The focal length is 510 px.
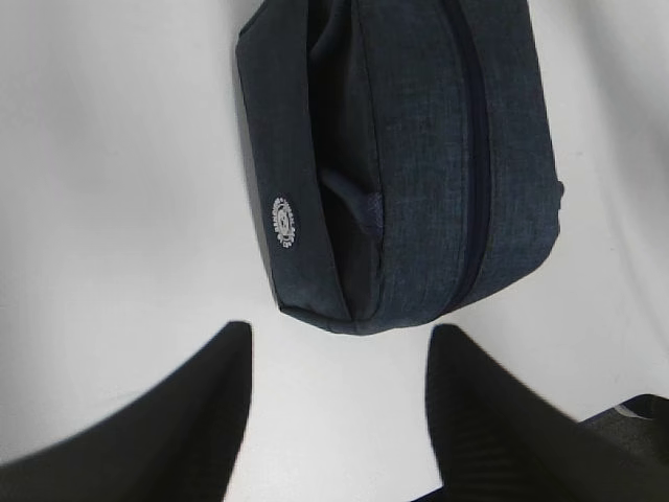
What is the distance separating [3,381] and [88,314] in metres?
0.069

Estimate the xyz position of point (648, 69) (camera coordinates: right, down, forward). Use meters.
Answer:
(0.333, -0.175, 0.550)

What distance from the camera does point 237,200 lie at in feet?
1.379

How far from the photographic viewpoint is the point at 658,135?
1.785 feet

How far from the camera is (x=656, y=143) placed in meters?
0.542

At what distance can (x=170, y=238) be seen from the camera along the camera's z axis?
1.320 feet

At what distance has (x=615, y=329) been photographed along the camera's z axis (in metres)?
0.501

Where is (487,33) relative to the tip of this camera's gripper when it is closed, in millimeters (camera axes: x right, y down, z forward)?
(75, -132, 139)

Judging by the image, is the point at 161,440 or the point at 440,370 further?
the point at 440,370

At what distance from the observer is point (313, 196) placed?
29.9 cm

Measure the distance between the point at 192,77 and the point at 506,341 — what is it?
356 mm

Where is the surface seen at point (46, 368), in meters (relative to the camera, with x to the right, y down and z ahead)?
(-0.205, 0.096, 0.369)

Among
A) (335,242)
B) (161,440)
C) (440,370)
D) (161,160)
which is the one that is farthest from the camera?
(161,160)

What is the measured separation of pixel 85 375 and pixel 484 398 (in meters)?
0.364

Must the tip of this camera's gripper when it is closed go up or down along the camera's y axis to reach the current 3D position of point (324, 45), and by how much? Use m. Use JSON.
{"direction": "up", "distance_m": 0.130}

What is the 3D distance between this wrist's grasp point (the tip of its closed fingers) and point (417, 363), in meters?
0.347

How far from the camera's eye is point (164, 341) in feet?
1.291

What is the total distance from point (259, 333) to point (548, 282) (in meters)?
0.274

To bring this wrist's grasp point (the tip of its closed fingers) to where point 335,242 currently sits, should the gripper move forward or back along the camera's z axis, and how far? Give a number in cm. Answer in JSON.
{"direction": "forward", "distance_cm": 16.9}

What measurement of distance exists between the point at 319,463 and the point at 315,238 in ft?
0.702

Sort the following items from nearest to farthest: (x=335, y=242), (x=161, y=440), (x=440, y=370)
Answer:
(x=161, y=440), (x=440, y=370), (x=335, y=242)

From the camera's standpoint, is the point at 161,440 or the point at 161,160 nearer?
the point at 161,440

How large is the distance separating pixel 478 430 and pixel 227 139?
1.216 feet

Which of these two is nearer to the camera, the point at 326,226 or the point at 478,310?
the point at 326,226

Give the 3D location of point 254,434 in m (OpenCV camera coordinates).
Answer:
(-0.063, 0.158, 0.407)

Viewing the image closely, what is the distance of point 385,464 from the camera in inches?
17.07

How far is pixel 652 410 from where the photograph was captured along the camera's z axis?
501 millimetres
